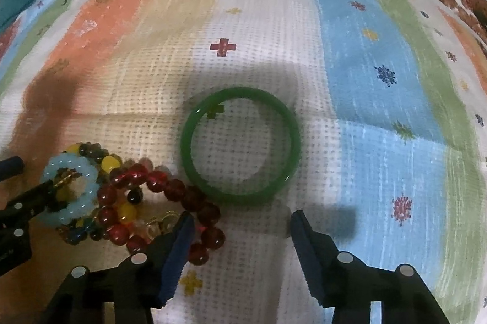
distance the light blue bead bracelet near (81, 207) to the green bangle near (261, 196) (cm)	11.9
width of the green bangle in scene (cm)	7.4
